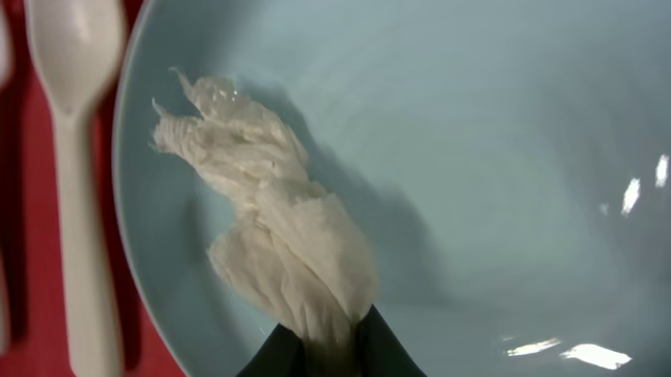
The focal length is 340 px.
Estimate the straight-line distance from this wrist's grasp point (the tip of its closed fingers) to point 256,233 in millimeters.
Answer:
31

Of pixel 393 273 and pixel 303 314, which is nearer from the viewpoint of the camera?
pixel 303 314

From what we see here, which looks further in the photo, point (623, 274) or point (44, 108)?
point (44, 108)

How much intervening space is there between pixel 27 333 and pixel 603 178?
208mm

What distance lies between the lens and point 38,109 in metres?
0.115

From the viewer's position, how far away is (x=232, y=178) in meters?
0.099

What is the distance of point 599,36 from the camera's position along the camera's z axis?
0.080 m

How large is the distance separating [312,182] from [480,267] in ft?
0.178

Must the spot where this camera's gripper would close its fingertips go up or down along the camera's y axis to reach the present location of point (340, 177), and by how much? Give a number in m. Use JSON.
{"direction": "up", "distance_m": 0.038}

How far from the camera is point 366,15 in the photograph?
0.089 m

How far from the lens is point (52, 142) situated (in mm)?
117

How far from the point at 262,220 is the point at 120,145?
0.044m

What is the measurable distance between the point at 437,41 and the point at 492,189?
0.042 m

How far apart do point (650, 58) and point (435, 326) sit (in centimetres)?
8.7

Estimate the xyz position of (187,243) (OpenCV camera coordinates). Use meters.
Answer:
(-0.045, 0.018, 0.106)

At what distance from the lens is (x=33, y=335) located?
136 millimetres

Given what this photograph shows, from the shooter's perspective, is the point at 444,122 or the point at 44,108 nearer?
the point at 444,122

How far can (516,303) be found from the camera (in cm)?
9.7

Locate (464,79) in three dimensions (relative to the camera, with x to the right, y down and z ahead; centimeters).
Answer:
(3.5, -2.8, 8.8)

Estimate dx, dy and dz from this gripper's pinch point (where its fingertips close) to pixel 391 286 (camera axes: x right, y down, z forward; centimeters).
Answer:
(1.8, -0.5, 0.8)

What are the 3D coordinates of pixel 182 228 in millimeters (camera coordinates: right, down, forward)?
(-46, 13, 105)

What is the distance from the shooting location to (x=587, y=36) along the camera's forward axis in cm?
8.0

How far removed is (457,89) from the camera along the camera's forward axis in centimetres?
8.9

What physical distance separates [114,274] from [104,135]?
0.159 feet

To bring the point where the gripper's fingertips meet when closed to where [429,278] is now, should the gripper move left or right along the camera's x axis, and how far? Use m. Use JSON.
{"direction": "right", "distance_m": 0.029}
